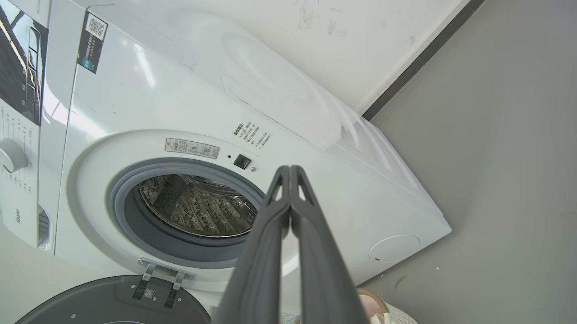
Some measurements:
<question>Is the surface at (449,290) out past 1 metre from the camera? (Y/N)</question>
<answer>N</answer>
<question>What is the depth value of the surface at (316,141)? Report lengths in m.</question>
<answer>0.346 metres</answer>
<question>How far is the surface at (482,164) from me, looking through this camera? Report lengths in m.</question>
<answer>0.502 metres</answer>
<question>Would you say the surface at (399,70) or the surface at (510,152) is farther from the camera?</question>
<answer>The surface at (399,70)</answer>
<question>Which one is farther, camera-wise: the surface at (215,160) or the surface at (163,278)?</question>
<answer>The surface at (163,278)</answer>
